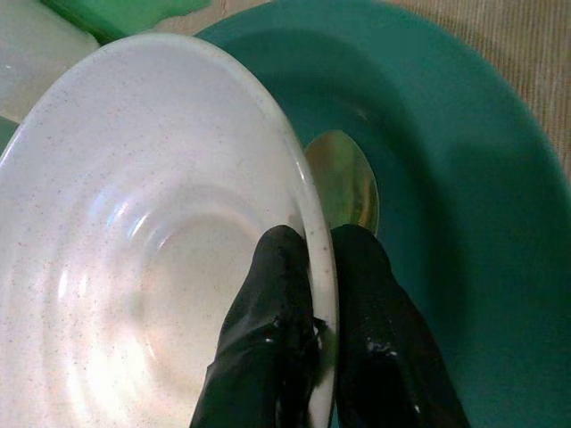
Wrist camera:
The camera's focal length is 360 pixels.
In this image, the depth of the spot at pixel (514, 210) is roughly 0.091 m.
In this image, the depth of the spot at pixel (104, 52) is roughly 0.119 m.
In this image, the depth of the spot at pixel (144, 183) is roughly 0.149 m.
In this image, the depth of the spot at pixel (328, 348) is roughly 0.064 m.
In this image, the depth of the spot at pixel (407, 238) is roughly 0.109 m.
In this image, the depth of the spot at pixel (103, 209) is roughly 0.154 m.
